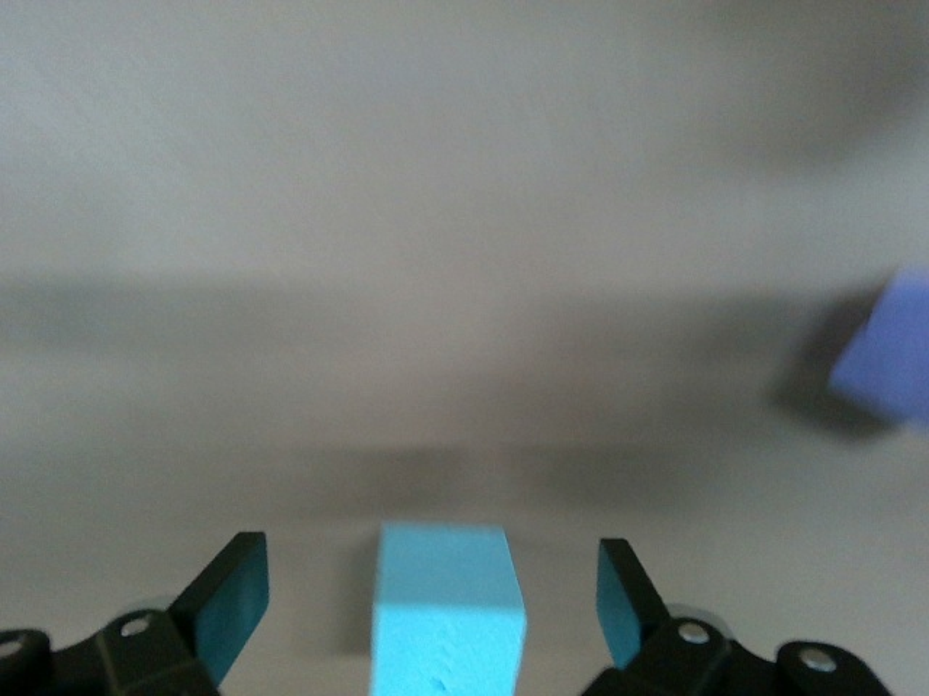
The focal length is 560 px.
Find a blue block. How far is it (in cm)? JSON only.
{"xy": [450, 612], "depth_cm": 21.4}
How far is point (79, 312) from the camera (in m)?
0.232
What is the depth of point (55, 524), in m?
0.253
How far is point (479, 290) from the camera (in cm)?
24.6
